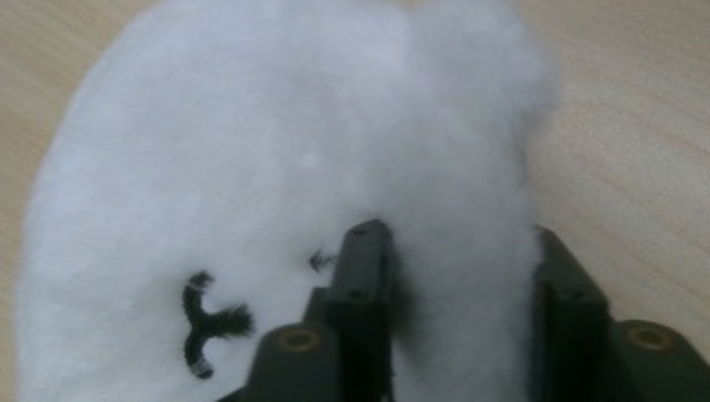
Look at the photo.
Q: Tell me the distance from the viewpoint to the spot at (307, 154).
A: 97mm
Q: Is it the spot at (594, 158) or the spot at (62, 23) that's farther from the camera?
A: the spot at (62, 23)
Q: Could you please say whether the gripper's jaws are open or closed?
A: The gripper's jaws are open, with a gap between them occupied by part of the item in front of them.
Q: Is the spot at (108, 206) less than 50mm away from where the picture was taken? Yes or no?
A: no
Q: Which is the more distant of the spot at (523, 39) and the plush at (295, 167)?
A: the spot at (523, 39)
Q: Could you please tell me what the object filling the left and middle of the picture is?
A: It appears to be a fluffy white plush toy with an embroidered face.
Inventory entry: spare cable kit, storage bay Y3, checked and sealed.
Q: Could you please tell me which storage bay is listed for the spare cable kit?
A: The spare cable kit is listed in storage bay Y3.
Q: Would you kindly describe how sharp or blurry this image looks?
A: The image looks rather soft and slightly blurry, with little fine detail.
